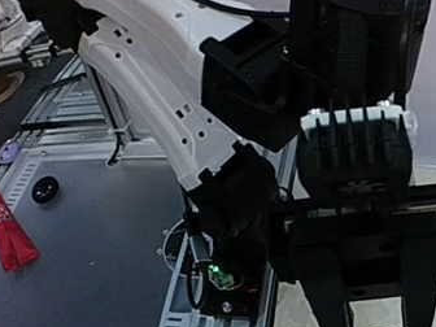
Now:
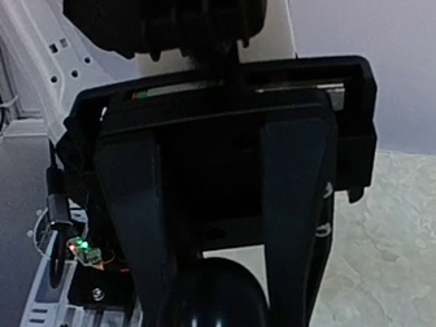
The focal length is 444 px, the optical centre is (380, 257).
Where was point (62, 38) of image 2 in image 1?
[185, 104]
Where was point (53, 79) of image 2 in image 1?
[184, 141]
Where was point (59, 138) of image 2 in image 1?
[192, 188]
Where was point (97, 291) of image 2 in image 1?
[226, 304]
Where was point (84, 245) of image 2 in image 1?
[216, 270]
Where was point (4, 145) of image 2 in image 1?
[123, 167]
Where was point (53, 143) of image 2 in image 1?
[185, 187]
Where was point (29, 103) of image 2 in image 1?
[142, 127]
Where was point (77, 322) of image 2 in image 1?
out of view
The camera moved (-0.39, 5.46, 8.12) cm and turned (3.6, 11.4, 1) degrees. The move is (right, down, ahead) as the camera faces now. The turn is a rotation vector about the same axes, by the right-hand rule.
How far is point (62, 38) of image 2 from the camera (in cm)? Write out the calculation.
In image 1: (185, 104)
Lens distortion: too large to triangulate
Depth by eye ~ 26.4 cm
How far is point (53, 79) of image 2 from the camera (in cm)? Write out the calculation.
In image 1: (184, 141)
Lens distortion: too large to triangulate
Depth by eye ~ 26.5 cm
